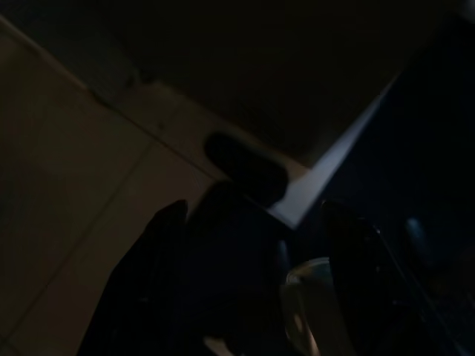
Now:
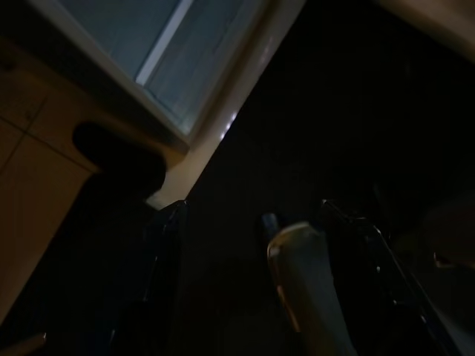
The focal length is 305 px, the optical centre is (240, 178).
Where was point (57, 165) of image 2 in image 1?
[185, 170]
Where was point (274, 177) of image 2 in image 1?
[389, 199]
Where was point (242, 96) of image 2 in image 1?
[358, 123]
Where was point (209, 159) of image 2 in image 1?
[328, 177]
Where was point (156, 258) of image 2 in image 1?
on the gripper
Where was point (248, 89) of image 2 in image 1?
[363, 117]
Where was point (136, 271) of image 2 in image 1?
on the gripper
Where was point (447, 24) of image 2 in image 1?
out of view
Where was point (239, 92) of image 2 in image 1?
[355, 119]
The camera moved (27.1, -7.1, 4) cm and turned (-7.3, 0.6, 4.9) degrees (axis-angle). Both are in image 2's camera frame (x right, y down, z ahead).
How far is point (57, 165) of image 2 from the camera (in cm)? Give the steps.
In image 1: (185, 170)
Lens distortion: small
Without the rotation = (185, 170) rotated by (7.3, -0.6, -4.9) degrees = (179, 136)
Parallax in x = 179 − 57 = 122 px
Pixels from centre = 179 − 240 = -61 px
Depth = (focal length × move right − pixels from centre × move ahead) ÷ parallax = (305 × 27.1 − (-61) × 4) ÷ 122 = (8265.5 − (-244)) ÷ 122 = 8509.5 ÷ 122 = 69.8 cm
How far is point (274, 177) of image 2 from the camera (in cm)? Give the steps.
In image 1: (389, 199)
Lens distortion: small
Without the rotation = (389, 199) rotated by (7.3, -0.6, -4.9) degrees = (385, 147)
Parallax in x = 385 − 274 = 111 px
Pixels from centre = 385 − 240 = 145 px
Depth = (focal length × move right − pixels from centre × move ahead) ÷ parallax = (305 × 27.1 − 145 × 4) ÷ 111 = (8265.5 − 580) ÷ 111 = 7685.5 ÷ 111 = 69.2 cm
